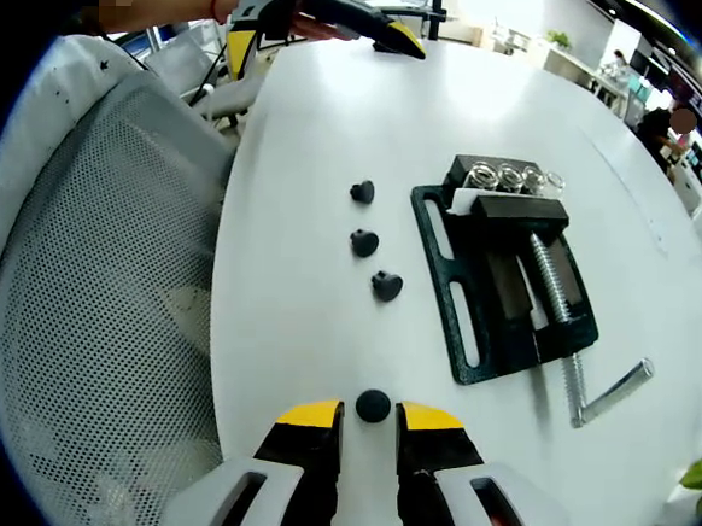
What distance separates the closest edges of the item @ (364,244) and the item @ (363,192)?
about 0.029 meters
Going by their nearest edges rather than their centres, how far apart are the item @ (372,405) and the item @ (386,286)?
about 0.053 meters
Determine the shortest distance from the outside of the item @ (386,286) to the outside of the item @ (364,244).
about 0.016 meters
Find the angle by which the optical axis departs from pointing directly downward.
about 28 deg
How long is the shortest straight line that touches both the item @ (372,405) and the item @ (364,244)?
about 0.085 meters
